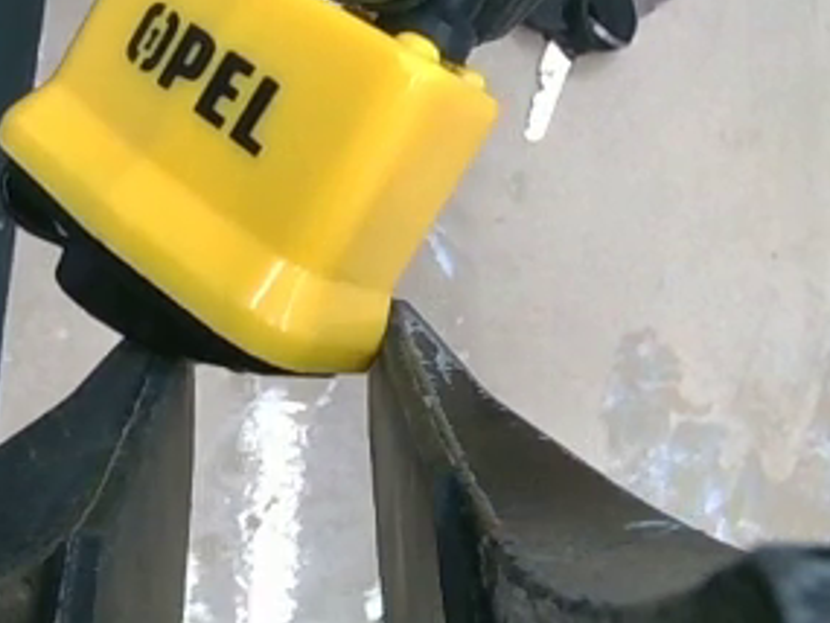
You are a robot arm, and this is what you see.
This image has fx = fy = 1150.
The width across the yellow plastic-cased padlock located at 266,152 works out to 4 cm.
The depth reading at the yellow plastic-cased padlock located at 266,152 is 11 cm.
